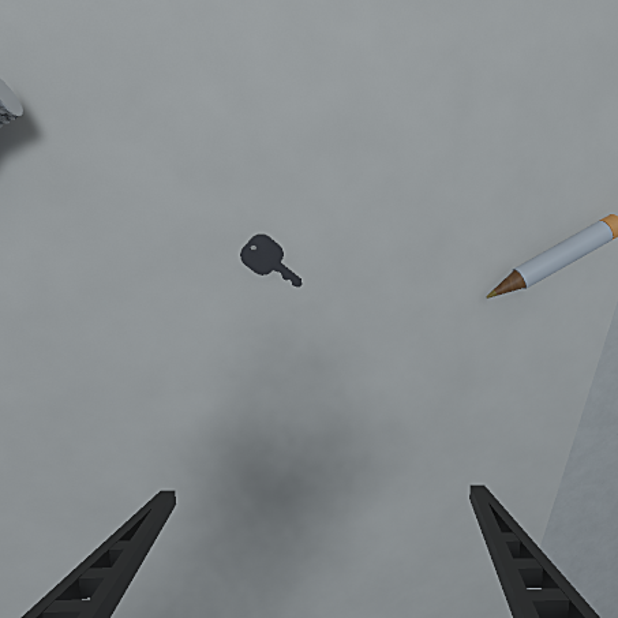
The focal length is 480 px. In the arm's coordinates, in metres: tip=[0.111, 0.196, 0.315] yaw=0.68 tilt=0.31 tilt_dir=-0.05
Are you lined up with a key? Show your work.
Key: pixel (266, 258)
Going straight down, the gripper lands at: (268, 254)
Error right in the picture: about -0.002 m
Error up in the picture: about -0.002 m
Picture right, in the arm's axes = (cos(yaw), sin(yaw)) = (cos(0.68), sin(0.68)) = (0.778, 0.629)
Picture up, in the arm's axes = (-sin(yaw), cos(yaw)) = (-0.629, 0.778)
Move = error right * picture right + error up * picture up = -0.002 * (0.778, 0.629) + (-0.002) * (-0.629, 0.778) = (0.000, -0.003) m
Goal = tip + move = (0.111, 0.196) + (0.000, -0.003) = (0.111, 0.193) m
Length of the move = sqrt(0.000^2 + (-0.003)^2) = 0.003 m
Lined up (within 0.02 m)? 0.003 < 0.02, so yes
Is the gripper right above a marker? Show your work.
Marker: pixel (561, 255)
Going straight down, the gripper lands at: (268, 254)
Error right in the picture: about 0.223 m
Error up in the picture: about -0.014 m
Picture right, in the arm's axes = (cos(yaw), sin(yaw)) = (cos(0.68), sin(0.68)) = (0.778, 0.629)
Picture up, in the arm's axes = (-sin(yaw), cos(yaw)) = (-0.629, 0.778)
Move = error right * picture right + error up * picture up = 0.223 * (0.778, 0.629) + (-0.014) * (-0.629, 0.778) = (0.182, 0.129) m
Goal = tip + move = (0.111, 0.196) + (0.182, 0.129) = (0.293, 0.325) m
Length of the move = sqrt(0.182^2 + 0.129^2) = 0.223 m
Lined up (within 0.02 m)? 0.223 >= 0.02, so no
